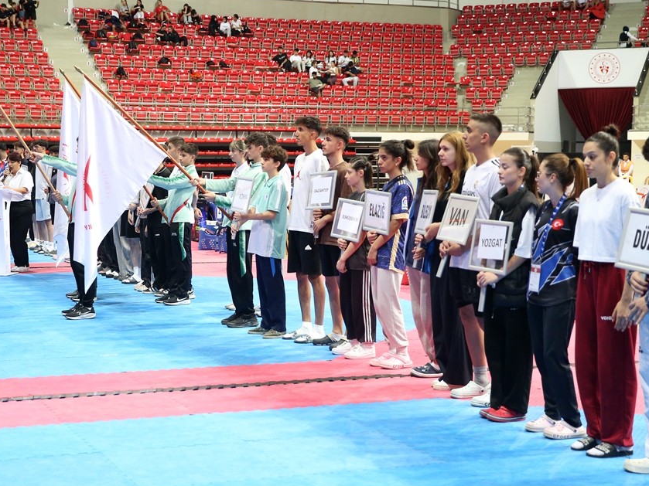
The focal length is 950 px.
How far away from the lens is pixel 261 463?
5.20m

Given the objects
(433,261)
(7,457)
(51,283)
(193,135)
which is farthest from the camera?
(193,135)

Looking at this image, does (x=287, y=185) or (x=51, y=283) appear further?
(x=51, y=283)

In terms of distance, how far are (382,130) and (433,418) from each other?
2478cm

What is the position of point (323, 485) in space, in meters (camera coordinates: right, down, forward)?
(-0.01, 1.24, 4.86)

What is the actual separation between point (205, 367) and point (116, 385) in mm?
900

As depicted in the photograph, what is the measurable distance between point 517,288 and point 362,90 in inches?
1046

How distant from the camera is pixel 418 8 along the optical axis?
120ft

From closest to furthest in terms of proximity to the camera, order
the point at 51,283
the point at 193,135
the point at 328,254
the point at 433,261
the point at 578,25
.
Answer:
the point at 433,261 < the point at 328,254 < the point at 51,283 < the point at 193,135 < the point at 578,25

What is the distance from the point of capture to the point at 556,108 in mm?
32284

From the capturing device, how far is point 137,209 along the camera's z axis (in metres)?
11.5

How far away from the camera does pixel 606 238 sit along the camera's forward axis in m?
5.25

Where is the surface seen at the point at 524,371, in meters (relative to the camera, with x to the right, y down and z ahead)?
(1.27, 0.82, 6.11)

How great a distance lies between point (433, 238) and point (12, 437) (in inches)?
123

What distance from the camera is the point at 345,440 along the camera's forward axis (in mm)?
5678

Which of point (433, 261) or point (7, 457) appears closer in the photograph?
point (7, 457)

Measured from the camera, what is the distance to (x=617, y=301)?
17.3ft

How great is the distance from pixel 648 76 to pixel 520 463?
27.9 metres

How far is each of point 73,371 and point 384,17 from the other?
30673 millimetres

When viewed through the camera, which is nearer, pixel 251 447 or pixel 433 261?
pixel 251 447

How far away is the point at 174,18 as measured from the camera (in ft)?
108

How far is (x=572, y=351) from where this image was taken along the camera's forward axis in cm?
827

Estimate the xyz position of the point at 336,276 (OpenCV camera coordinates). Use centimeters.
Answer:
(10, 30, 851)
